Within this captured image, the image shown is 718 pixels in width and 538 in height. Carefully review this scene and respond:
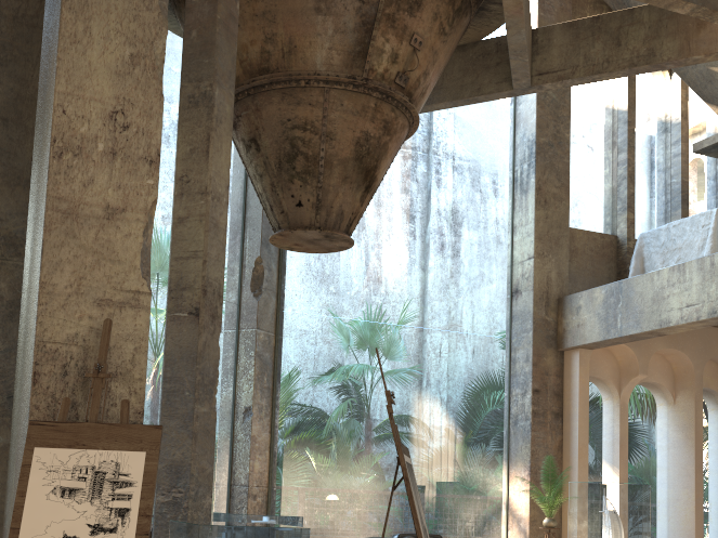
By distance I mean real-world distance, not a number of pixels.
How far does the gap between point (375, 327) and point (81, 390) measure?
151 ft

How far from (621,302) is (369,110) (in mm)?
4705

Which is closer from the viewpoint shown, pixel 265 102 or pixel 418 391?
pixel 265 102

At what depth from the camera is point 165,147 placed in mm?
47588

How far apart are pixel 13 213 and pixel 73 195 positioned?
3612mm

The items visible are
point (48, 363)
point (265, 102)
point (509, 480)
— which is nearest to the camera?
point (48, 363)

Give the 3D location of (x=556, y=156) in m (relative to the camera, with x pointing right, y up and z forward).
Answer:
(2.69, 1.51, 13.52)

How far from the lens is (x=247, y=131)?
9.05 meters

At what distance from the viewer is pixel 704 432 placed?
184 ft

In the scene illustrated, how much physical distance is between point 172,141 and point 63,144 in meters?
43.1

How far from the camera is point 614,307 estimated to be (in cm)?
1198

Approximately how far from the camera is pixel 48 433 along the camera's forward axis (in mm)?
4707

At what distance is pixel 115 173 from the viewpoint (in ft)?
18.0

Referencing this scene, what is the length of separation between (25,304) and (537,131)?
9101mm

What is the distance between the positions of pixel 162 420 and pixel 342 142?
10.6 ft

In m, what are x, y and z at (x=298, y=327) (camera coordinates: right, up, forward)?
(-3.31, -3.19, 51.76)

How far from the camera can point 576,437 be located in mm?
12404

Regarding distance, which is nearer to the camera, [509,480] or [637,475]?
[509,480]

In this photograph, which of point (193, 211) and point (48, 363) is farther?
point (193, 211)

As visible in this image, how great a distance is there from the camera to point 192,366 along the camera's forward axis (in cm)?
691

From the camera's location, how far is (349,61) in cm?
869

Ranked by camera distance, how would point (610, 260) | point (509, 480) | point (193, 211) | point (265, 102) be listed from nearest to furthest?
point (193, 211) < point (265, 102) < point (509, 480) < point (610, 260)

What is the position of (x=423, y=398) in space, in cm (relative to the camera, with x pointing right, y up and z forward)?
(375, -751, 5480)
